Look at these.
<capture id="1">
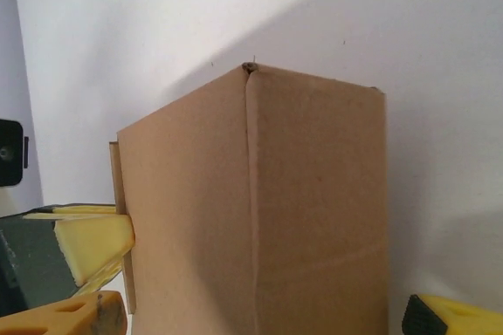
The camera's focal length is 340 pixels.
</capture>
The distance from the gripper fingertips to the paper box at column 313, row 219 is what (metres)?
0.035m

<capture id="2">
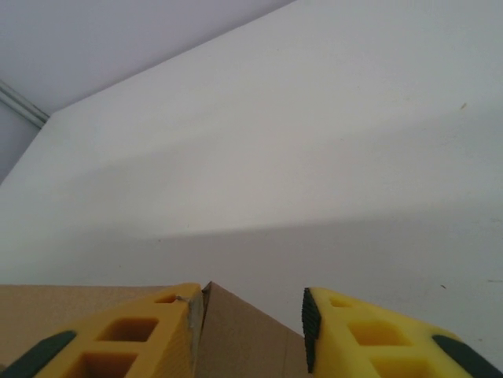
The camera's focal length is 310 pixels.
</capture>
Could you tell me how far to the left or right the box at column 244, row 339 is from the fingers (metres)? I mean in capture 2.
0.005m left

